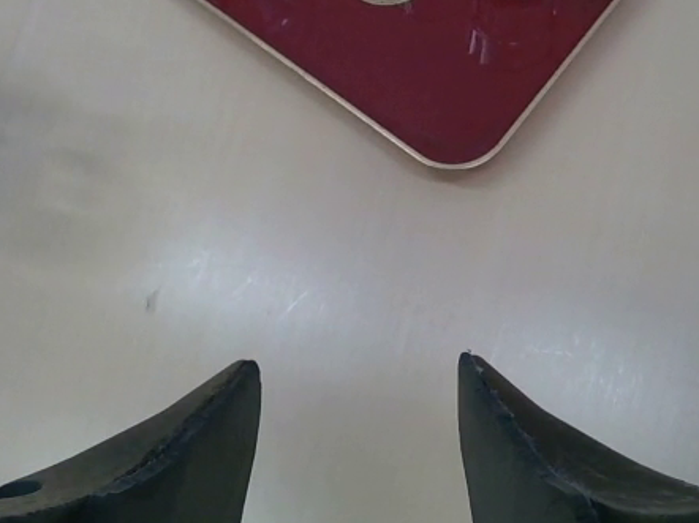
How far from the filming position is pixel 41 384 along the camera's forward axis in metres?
0.341

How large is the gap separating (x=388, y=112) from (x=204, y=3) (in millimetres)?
118

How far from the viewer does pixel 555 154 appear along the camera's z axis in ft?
1.016

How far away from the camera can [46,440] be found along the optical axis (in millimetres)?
334

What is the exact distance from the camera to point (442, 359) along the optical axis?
301 mm

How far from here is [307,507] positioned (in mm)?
300

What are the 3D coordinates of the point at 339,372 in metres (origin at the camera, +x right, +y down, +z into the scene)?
(-0.005, 0.055, 0.310)

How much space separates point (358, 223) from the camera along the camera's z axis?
1.060 feet

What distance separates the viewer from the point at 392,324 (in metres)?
0.309

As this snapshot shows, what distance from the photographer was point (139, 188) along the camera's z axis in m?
0.352

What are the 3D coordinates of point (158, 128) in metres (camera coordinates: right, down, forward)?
(-0.106, -0.074, 0.357)

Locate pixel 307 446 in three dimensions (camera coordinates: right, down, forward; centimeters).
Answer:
(-2.1, 9.1, 30.6)

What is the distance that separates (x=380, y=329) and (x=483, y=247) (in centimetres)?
6.5

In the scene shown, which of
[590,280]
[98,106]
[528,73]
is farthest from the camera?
[98,106]

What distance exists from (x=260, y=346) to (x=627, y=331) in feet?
0.590

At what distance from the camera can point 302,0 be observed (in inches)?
13.82

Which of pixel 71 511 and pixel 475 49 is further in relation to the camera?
pixel 475 49

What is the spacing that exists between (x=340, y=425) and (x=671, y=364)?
159mm

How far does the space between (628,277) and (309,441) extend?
0.174m

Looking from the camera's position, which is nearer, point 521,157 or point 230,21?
point 521,157

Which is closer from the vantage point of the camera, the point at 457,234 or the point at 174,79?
the point at 457,234

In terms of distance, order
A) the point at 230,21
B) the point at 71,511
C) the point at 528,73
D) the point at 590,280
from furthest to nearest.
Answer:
the point at 230,21 > the point at 528,73 > the point at 590,280 > the point at 71,511

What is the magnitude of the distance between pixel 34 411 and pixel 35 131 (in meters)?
0.160
